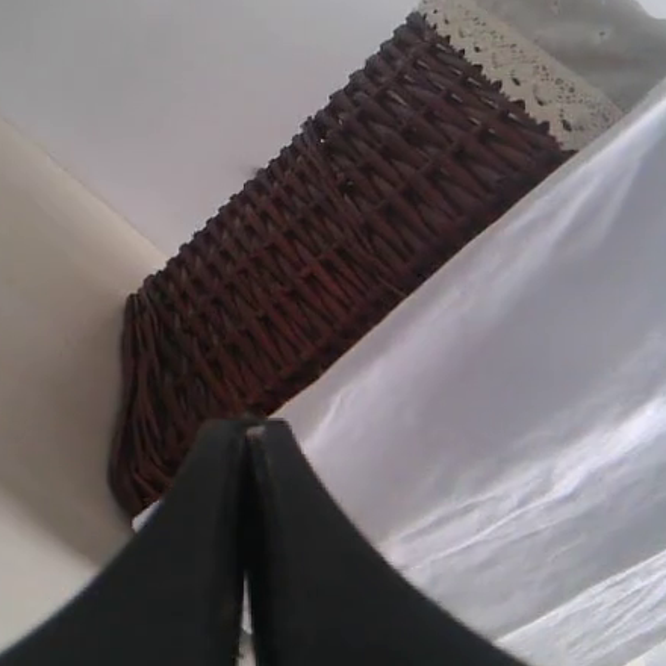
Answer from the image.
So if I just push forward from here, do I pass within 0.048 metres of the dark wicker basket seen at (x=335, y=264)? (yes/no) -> no
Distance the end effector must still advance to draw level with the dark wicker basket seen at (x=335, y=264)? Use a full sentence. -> Counting only the direction the gripper points, the dark wicker basket seen at (x=335, y=264) is ahead of the jaw tips by 0.266 metres.
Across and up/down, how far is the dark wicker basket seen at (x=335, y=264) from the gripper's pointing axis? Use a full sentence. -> To line the gripper up with the dark wicker basket seen at (x=335, y=264) in its own frame, it should move 0.048 metres right and 0.059 metres down.
